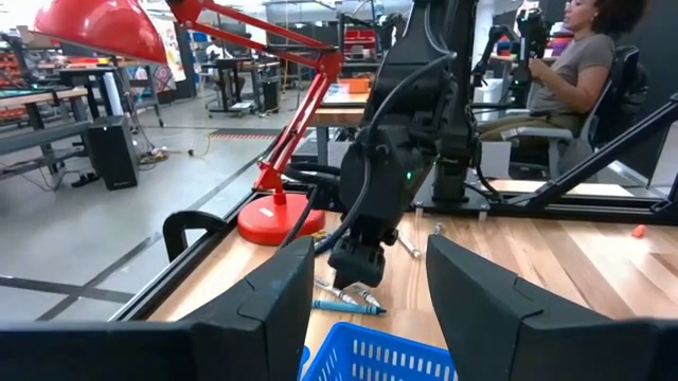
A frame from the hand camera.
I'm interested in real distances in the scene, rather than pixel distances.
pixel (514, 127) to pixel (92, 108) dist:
12.5 ft.
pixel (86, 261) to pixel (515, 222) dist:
7.7 ft.
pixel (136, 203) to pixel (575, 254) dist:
10.0 ft.
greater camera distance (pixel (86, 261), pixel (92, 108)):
Pixel (92, 108).
